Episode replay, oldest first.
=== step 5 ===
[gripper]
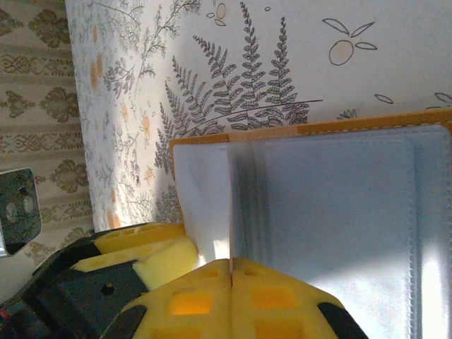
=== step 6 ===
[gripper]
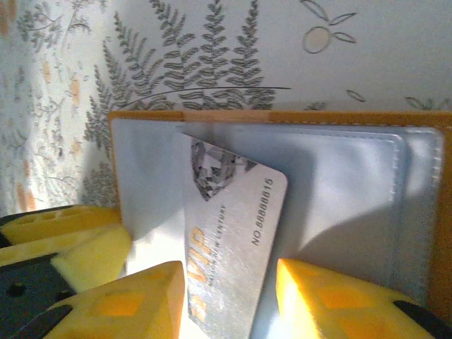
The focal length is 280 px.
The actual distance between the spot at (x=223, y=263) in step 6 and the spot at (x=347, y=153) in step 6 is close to 6.3 cm.
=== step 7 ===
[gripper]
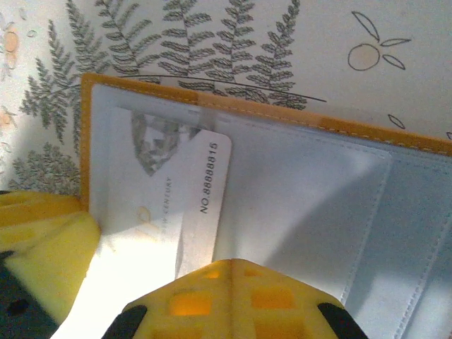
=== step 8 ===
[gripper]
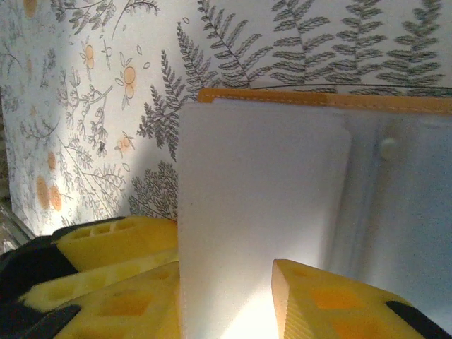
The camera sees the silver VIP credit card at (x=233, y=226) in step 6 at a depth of 10.2 cm.
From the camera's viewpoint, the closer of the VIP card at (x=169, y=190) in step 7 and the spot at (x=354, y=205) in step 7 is the spot at (x=354, y=205) in step 7.
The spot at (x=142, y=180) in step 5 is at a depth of 26.2 cm.
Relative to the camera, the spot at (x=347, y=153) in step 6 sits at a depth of 7.3 cm.
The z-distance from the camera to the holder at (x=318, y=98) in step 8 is 9.9 cm.
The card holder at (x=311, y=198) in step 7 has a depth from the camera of 9.0 cm.
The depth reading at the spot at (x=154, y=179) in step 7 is 11.2 cm.
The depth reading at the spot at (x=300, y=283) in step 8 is 7.2 cm.
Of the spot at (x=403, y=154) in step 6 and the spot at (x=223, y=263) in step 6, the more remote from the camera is the spot at (x=223, y=263) in step 6.
